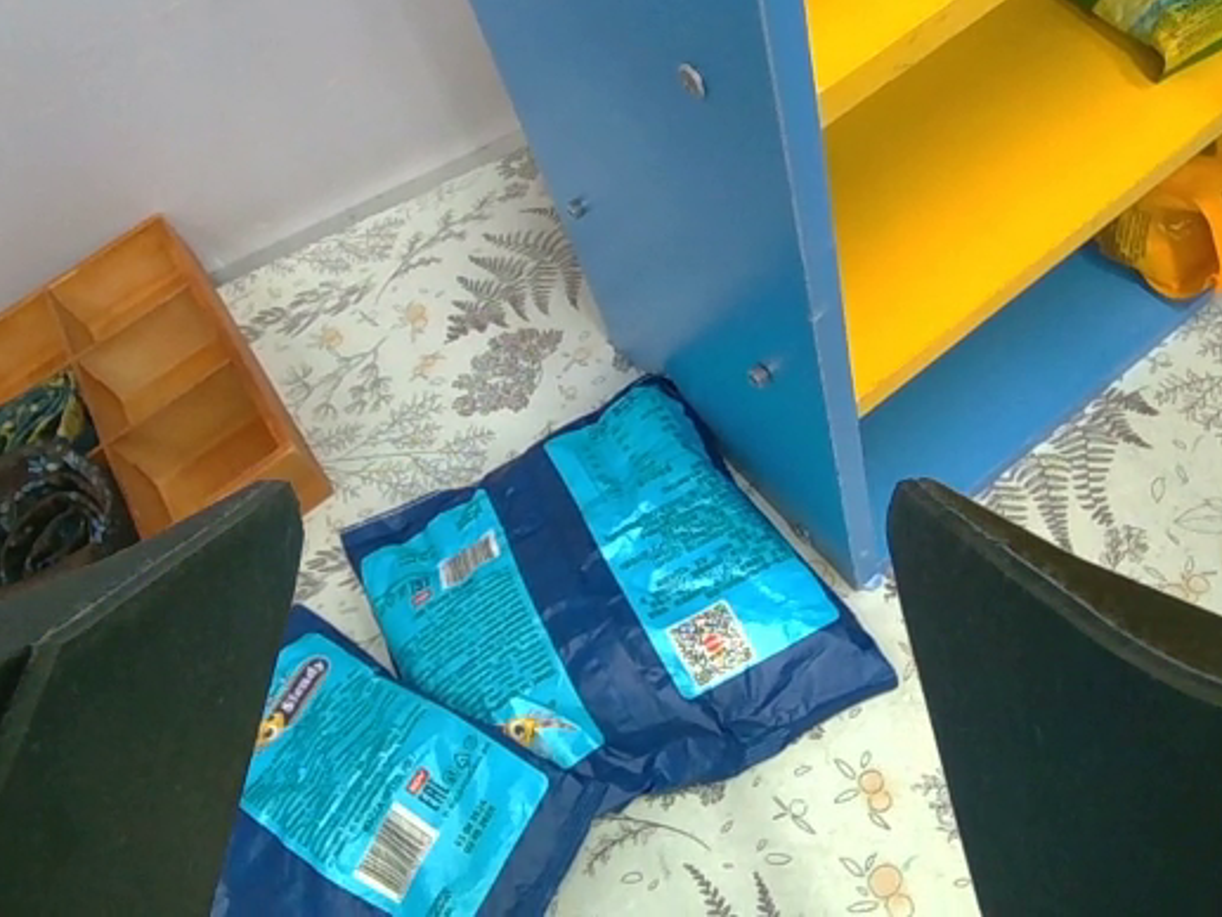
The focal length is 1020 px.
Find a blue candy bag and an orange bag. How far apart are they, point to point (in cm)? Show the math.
Blue candy bag: at (606, 610), depth ≈ 43.5 cm
Orange bag: at (1204, 230), depth ≈ 45.9 cm
Gap across the image ≈ 31.9 cm
Depth gap = 45.9 - 43.5 = 2.4 cm
Total distance = √(gap across the image² + depth gap²) = √(31.9² + 2.4²) = 32.0 cm
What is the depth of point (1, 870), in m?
0.07
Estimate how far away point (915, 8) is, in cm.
25.9
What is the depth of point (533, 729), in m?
0.42
